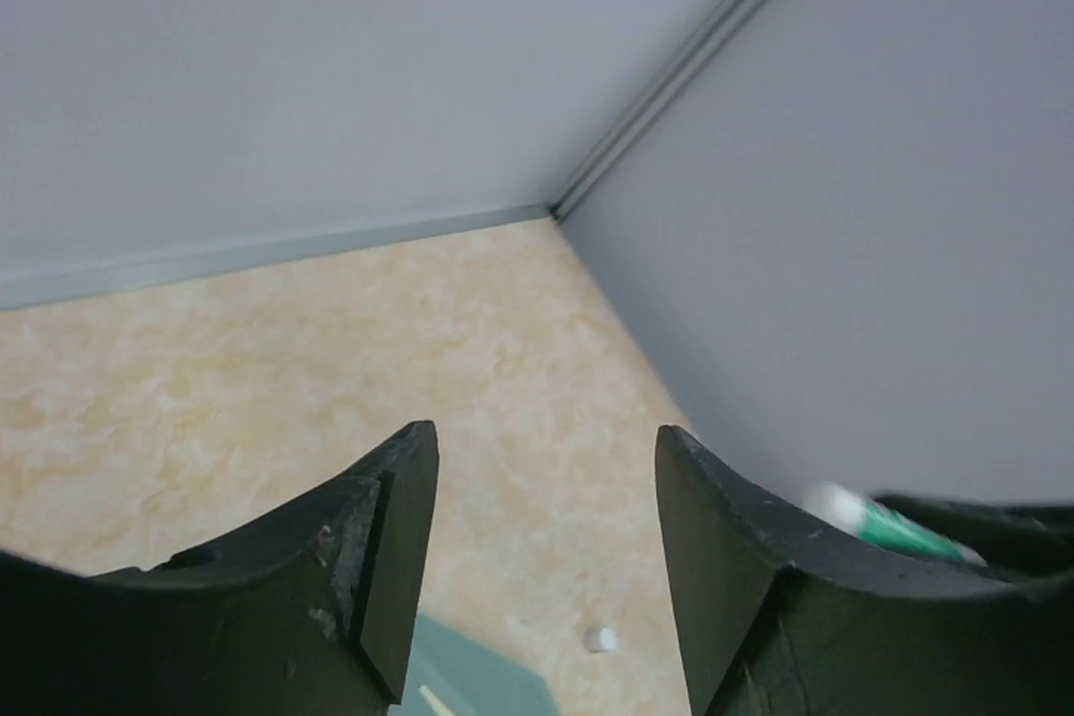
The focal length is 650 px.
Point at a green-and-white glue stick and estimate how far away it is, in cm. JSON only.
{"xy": [853, 513], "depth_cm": 25.9}
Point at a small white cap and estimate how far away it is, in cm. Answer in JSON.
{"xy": [598, 637], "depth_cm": 58.9}
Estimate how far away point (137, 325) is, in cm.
50.8
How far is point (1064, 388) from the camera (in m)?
0.635
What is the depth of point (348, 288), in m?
0.643
